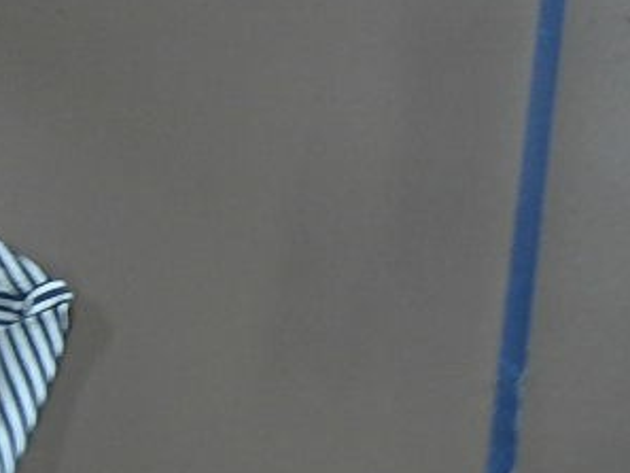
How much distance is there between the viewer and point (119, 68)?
0.437m

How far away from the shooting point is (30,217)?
0.423 m

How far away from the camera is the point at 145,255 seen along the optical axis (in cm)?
40.1

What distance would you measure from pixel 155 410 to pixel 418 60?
171 mm

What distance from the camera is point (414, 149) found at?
384mm

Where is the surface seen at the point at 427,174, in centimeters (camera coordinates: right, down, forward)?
(4.3, -2.4, 37.8)

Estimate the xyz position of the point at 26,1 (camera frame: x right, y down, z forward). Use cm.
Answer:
(-12.8, -10.5, 46.4)

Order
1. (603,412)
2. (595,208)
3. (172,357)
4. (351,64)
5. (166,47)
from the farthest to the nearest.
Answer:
1. (166,47)
2. (351,64)
3. (172,357)
4. (595,208)
5. (603,412)

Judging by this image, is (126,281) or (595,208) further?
(126,281)

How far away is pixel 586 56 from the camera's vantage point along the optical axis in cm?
37.8

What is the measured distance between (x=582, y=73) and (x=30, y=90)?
236 mm

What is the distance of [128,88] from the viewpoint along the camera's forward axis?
0.432m

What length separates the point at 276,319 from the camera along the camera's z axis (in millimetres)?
374

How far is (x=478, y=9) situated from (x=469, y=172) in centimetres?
7.2

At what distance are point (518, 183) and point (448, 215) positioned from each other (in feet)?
0.095

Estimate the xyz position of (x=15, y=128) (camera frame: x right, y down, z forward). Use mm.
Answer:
(-127, -46, 442)

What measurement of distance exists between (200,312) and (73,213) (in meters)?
0.075

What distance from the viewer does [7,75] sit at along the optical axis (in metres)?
0.452

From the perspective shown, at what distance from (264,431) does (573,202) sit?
0.142m

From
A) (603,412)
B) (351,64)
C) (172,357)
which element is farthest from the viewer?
(351,64)

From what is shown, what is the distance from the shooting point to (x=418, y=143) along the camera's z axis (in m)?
0.384

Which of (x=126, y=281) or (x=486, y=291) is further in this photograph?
(x=126, y=281)

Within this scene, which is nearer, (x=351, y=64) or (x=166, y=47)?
(x=351, y=64)
